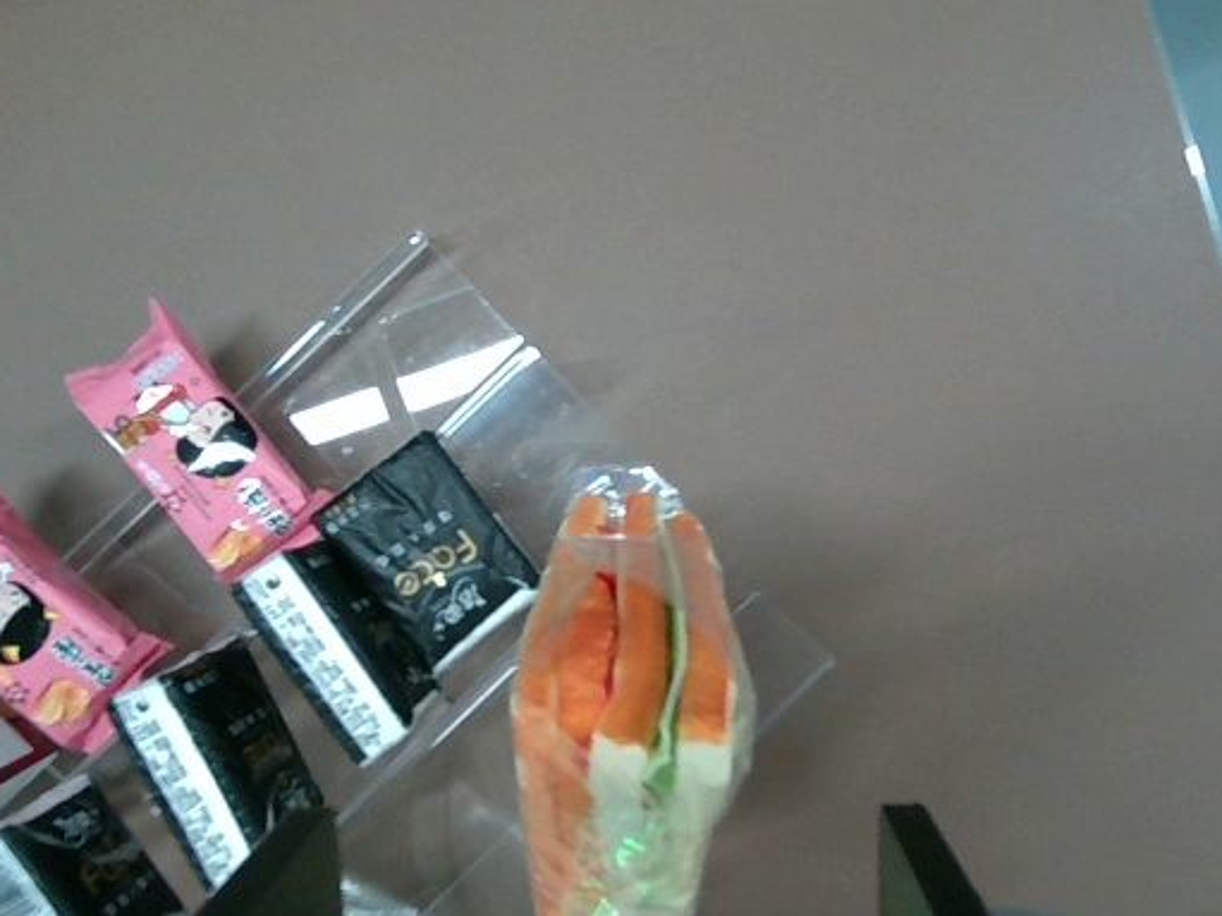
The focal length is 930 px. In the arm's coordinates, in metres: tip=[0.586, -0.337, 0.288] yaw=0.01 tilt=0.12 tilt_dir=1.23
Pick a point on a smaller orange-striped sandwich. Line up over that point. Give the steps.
Smaller orange-striped sandwich: at (625, 728)
Spot straight below the gripper: (623, 743)
Gap right in the picture ≈ 0.001 m
Gap up in the picture ≈ 0.003 m
Picture right, in the arm's axes = (cos(yaw), sin(yaw)) = (cos(0.01), sin(0.01)) = (1.000, 0.010)
Picture up, in the arm's axes = (-sin(yaw), cos(yaw)) = (-0.010, 1.000)
Move = gap right × picture right + gap up × picture up = 0.001 × (1.000, 0.010) + 0.003 × (-0.010, 1.000) = (0.001, 0.003) m
Target = tip + move = (0.586, -0.337) + (0.001, 0.003) = (0.587, -0.334) m
Distance to move = √(0.001² + 0.003²) = 0.003 m
Lined up already (within 0.02 m)? 0.003 < 0.02, so yes
